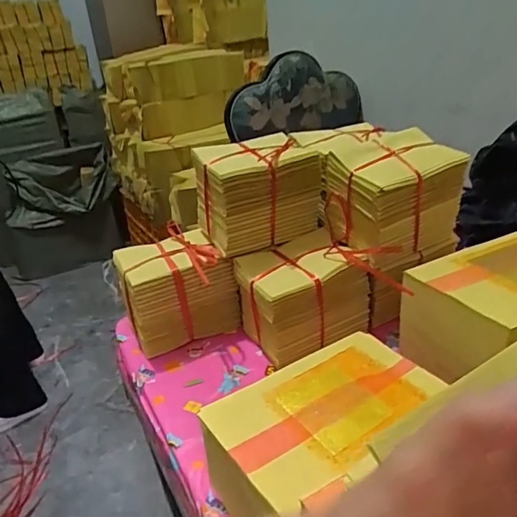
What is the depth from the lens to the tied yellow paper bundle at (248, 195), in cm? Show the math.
Edges: (196, 189), (321, 189)
Real size across the line of sight ≈ 19.8 cm
Size in the image = 321 - 196 = 125 px
Focal length ≈ 480 px
Depth = focal length × real size / size in the image = 480 × 19.8 / 125 = 76.0 cm
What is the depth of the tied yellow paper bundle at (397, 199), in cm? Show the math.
Edges: (324, 198), (460, 198)
Real size across the line of sight ≈ 20.3 cm
Size in the image = 460 - 324 = 136 px
Depth = focal length × real size / size in the image = 480 × 20.3 / 136 = 71.6 cm
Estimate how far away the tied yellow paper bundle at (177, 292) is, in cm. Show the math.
Edges: (170, 228), (205, 337)
Real size across the line of sight ≈ 18.4 cm
Size in the image = √((205 - 170)² + (337 - 228)²) = 114 px
Depth = focal length × real size / size in the image = 480 × 18.4 / 114 = 77.5 cm
